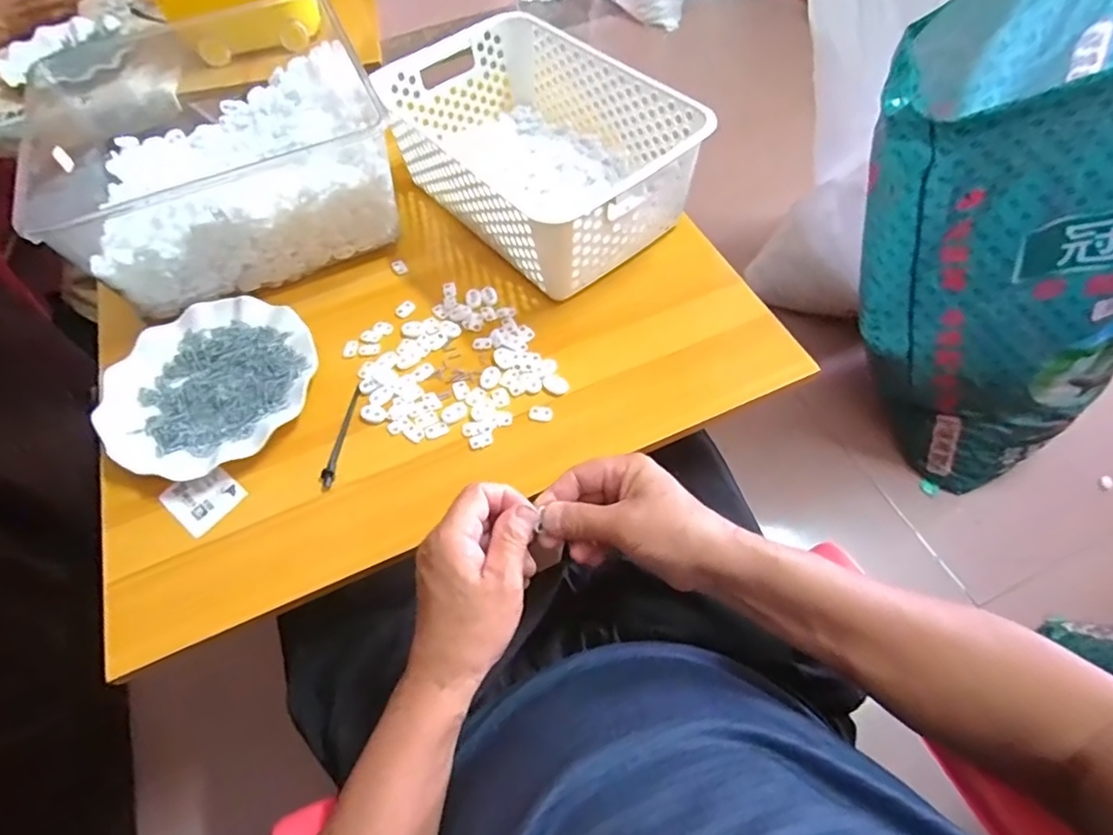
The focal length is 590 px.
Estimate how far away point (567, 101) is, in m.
0.55
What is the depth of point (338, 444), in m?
0.50
